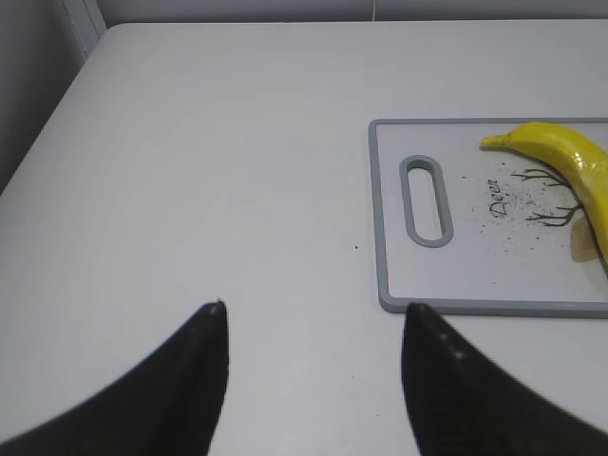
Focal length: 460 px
In the left-right direction, how far is the banana from the fingers (cm)? No need to be exact. Use a full sentence.
Answer:
To line the gripper up with the banana, it needs to move 22 cm to the right.
For alignment with the cutting board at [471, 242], what lateral step should the arm take (cm)? No need to be exact. Use a full sentence.
Answer:
To line the gripper up with the cutting board, it needs to move 14 cm to the right.
Along the direction of approach, how far does the cutting board lie ahead of the tips (cm)? No need to be exact. Use a full sentence.
Answer:
The approach depth from the fingertips to the cutting board is about 27 cm.
Would a move to the left bring the gripper in line with the handle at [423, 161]? (yes/no)
Answer:
no
Moving forward 50 cm along where it's aimed, does the hand stay short of the handle? (yes/no)
Answer:
no
Quick one: depth of the banana (cm)? No need to be exact. Use a full sentence.
Answer:
In this image, the depth of the banana is roughly 44 cm.
